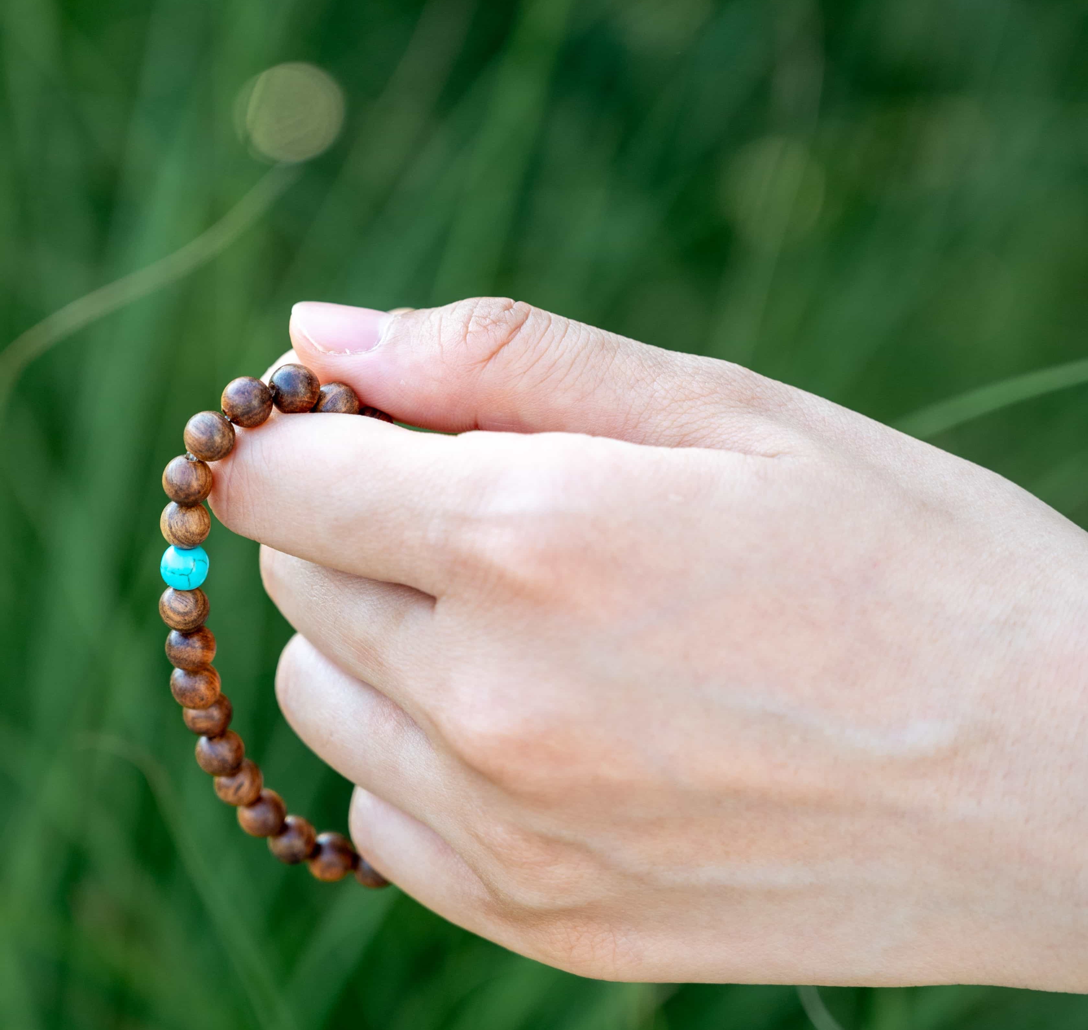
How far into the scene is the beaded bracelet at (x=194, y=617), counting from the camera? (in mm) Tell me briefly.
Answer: The beaded bracelet at (x=194, y=617) appears at a camera distance of 237 mm.
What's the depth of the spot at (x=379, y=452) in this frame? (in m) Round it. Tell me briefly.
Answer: Relative to the camera, the spot at (x=379, y=452) sits at a depth of 0.21 m.
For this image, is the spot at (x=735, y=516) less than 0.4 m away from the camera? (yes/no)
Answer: yes
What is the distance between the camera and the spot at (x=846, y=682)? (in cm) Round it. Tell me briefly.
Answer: Looking through the camera, the spot at (x=846, y=682) is about 21 cm away.
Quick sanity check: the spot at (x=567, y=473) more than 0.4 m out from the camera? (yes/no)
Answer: no
